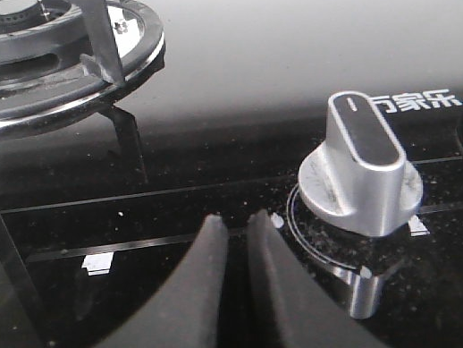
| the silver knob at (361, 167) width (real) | 39 mm |
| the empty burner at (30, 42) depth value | 257 mm |
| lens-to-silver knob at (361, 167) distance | 132 mm |
